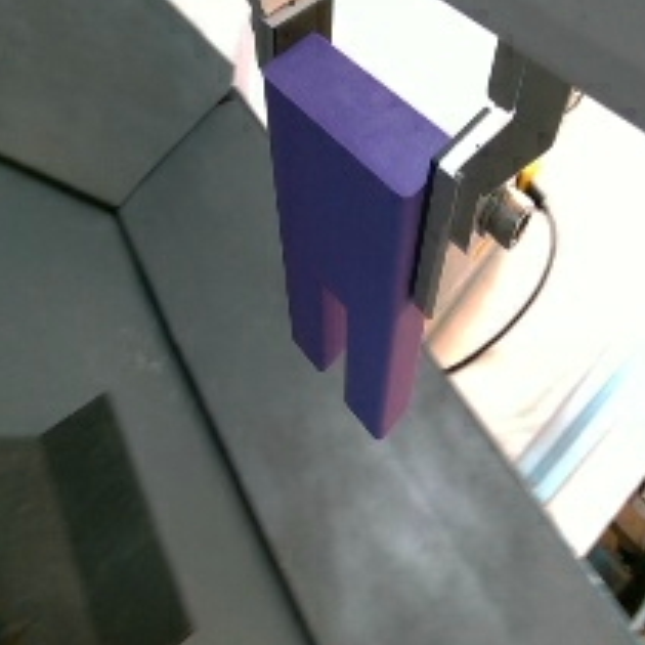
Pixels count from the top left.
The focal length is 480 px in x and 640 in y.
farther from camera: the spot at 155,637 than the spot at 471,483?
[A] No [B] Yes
[A] No
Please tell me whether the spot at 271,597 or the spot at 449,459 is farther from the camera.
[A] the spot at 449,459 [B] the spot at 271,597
[A] the spot at 449,459
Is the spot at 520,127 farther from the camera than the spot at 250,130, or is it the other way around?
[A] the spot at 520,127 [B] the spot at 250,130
[B] the spot at 250,130
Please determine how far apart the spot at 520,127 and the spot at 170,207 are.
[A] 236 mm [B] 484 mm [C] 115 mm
[B] 484 mm
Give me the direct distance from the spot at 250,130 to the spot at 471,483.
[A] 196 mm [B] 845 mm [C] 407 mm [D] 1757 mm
[C] 407 mm
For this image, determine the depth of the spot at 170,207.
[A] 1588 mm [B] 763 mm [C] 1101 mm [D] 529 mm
[D] 529 mm
